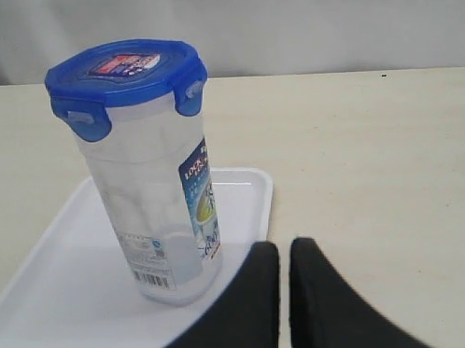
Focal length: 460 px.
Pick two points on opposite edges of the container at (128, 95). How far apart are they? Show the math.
True size ≈ 18.5 cm
Opposite edges: (107, 44), (217, 272)
Size in pixels = √((217 − 107)² + (272 − 44)²) = 253 px
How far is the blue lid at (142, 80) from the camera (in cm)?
24.9
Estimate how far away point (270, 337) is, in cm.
7.2
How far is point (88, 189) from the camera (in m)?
0.466
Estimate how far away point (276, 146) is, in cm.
51.9
